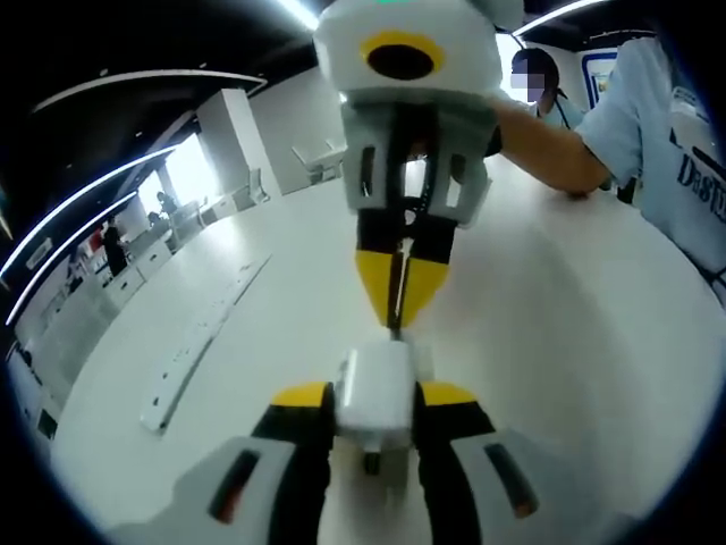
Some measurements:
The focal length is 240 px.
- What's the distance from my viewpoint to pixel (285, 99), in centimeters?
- 365.5 centimeters, roughly.
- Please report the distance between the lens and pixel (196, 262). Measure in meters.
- 0.460 meters from the camera.
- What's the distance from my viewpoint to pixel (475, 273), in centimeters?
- Maybe 18.6 centimeters.
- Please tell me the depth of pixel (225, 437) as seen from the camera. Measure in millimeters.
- Depth: 111 millimeters.
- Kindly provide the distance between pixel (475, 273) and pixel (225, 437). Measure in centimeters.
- Around 23.0 centimeters.
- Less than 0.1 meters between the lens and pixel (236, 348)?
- No
